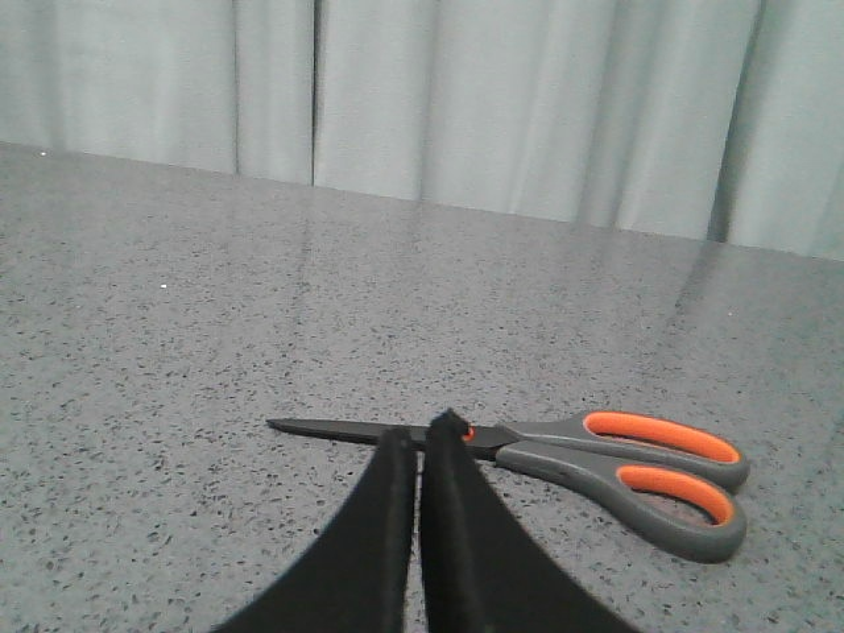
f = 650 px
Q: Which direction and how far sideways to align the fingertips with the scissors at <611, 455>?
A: 3.3in to the right
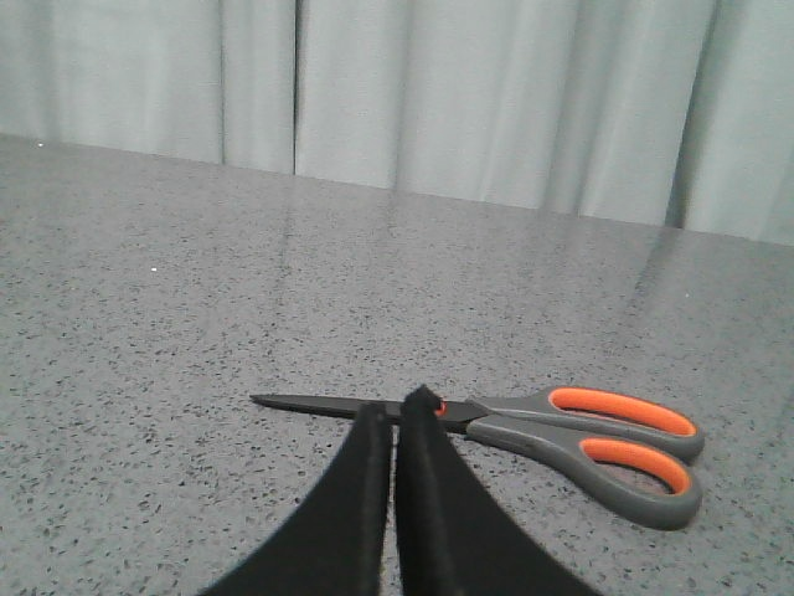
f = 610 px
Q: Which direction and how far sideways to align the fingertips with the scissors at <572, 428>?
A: 3.2in to the right
